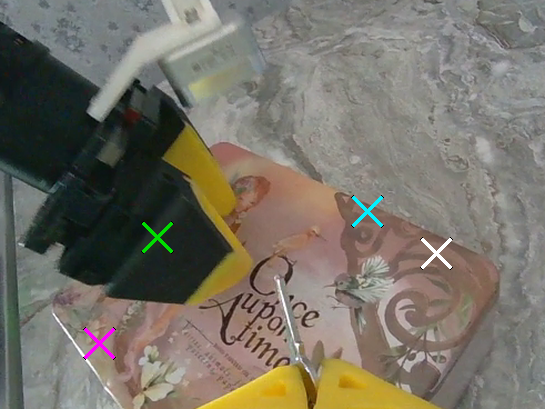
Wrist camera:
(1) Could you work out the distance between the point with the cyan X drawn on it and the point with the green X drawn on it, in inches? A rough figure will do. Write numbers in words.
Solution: five inches
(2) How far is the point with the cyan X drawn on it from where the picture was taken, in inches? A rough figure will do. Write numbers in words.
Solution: ten inches
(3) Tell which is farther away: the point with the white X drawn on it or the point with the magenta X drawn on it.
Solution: the point with the magenta X drawn on it
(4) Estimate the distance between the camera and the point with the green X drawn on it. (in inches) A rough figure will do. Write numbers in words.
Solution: seven inches
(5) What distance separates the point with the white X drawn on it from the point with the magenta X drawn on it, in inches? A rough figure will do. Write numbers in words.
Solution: eight inches
